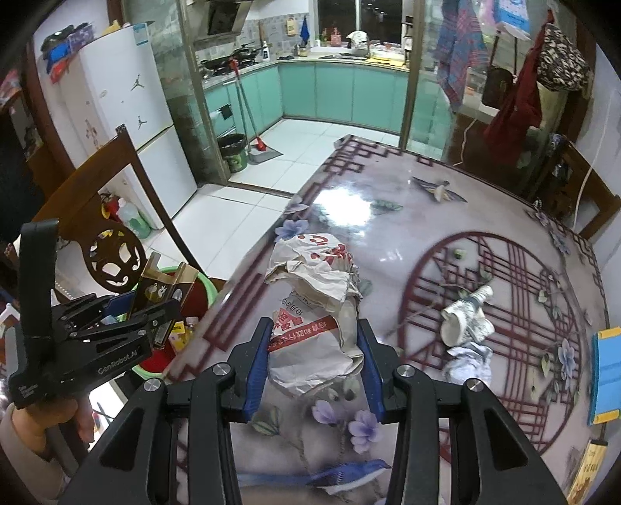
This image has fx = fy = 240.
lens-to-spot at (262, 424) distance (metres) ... 0.22
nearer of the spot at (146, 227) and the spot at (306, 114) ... spot at (146, 227)
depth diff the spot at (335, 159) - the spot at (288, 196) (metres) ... -1.06
